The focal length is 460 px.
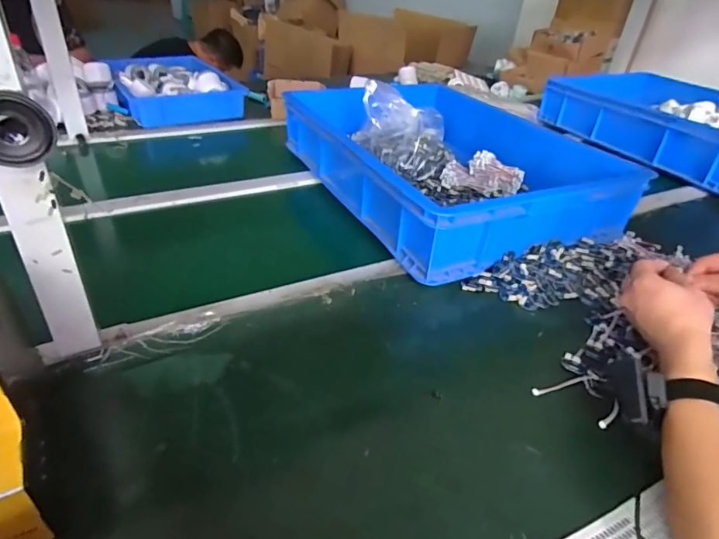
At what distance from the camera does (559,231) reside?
2.327 ft

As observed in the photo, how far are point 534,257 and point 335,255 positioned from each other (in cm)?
42.2

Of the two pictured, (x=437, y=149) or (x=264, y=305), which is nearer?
(x=264, y=305)

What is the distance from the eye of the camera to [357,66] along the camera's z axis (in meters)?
2.471

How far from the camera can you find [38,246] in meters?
0.393

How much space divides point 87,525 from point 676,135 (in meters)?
1.228

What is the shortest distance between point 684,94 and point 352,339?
4.305ft

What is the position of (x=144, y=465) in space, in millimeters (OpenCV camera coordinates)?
(-191, 173, 396)

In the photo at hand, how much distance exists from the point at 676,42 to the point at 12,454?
224.8cm

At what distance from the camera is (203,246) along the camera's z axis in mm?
864

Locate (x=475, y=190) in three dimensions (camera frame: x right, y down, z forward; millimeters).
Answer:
(222, -152, 887)

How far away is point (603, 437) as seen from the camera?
471mm

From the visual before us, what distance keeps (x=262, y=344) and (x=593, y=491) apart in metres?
0.358

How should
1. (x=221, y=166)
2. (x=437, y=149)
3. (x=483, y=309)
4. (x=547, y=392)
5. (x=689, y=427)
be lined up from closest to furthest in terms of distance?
(x=689, y=427) → (x=547, y=392) → (x=483, y=309) → (x=437, y=149) → (x=221, y=166)

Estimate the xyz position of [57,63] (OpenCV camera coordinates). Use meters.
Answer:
(-0.601, -0.409, 0.884)

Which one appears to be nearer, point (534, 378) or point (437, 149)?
point (534, 378)

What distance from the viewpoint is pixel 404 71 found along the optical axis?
60.28 inches

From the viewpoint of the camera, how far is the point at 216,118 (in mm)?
1144

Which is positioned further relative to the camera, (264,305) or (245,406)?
(264,305)

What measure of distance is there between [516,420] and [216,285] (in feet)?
2.046

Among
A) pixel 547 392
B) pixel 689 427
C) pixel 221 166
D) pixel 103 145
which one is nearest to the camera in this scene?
pixel 689 427

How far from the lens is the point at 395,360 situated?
1.745 ft

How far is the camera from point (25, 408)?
13.87 inches
